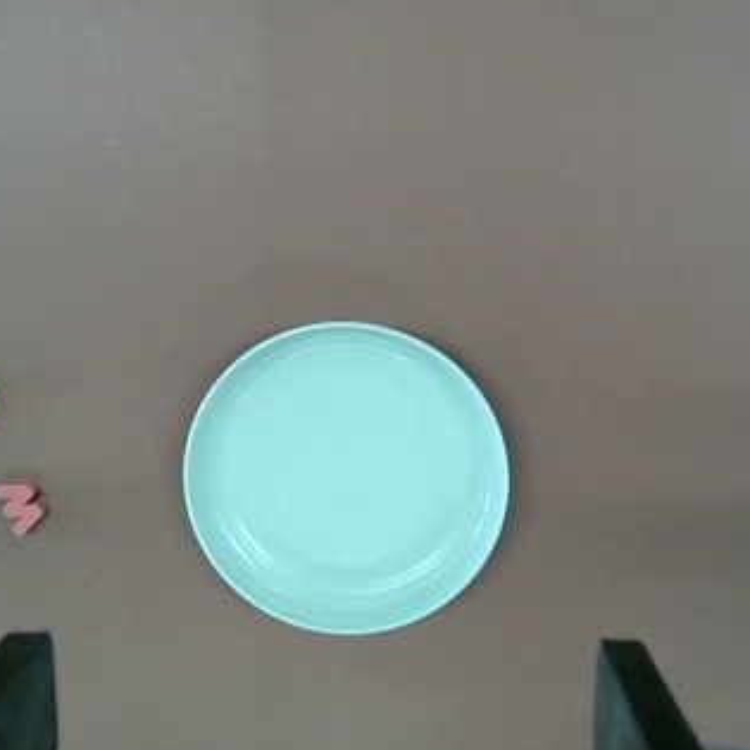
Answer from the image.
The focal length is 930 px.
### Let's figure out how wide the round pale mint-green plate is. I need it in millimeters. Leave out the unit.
199

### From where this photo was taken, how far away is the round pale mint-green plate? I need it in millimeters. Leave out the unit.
579

